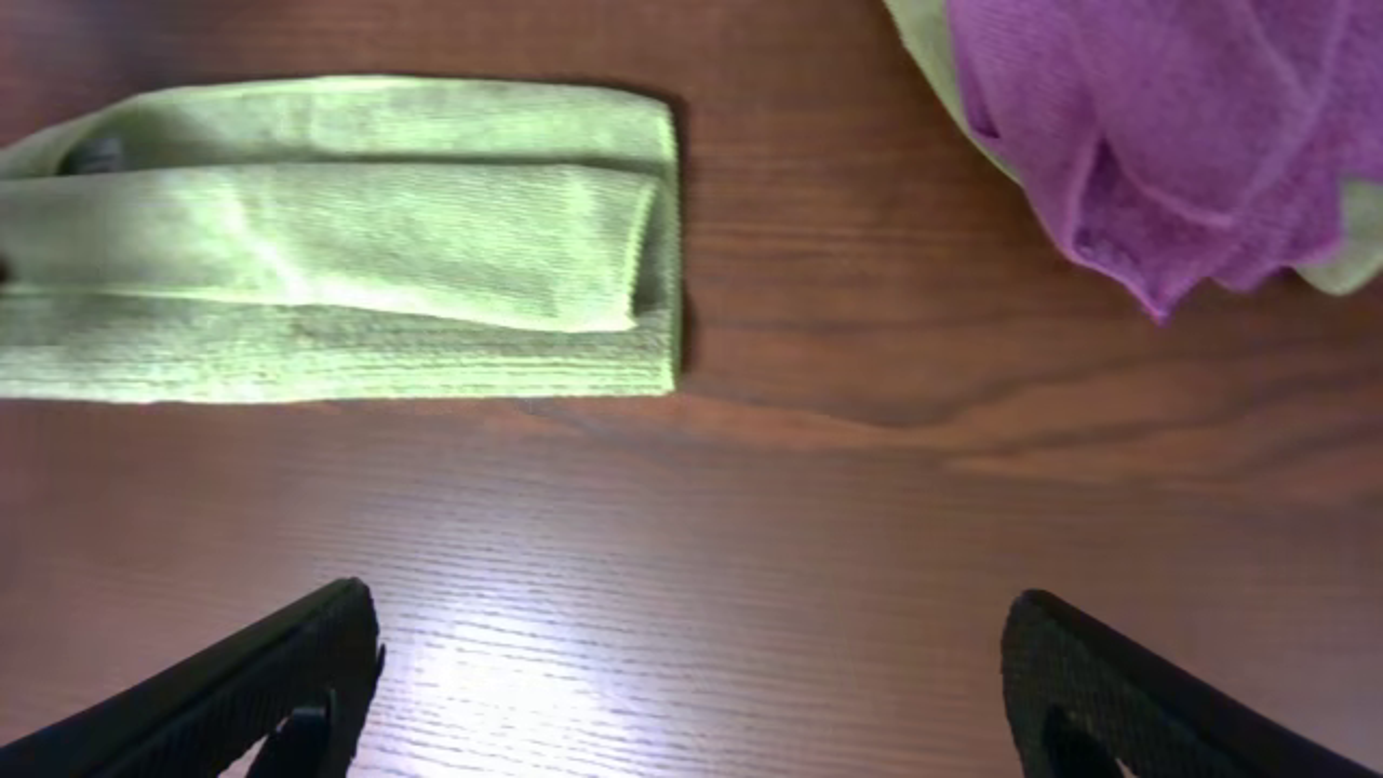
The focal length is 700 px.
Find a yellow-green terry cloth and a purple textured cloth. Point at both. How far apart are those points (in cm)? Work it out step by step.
Yellow-green terry cloth: pixel (353, 236), depth ≈ 26.5 cm
Purple textured cloth: pixel (1178, 115), depth ≈ 17.6 cm
Difference in the image plane ≈ 25.1 cm
Depth difference = 26.5 - 17.6 = 8.9 cm
Total distance = √(difference in the image plane² + depth difference²) = √(25.1² + 8.9²) = 26.6 cm
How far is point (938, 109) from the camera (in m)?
0.264
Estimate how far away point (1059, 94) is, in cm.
19.3
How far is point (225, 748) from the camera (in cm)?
6.6
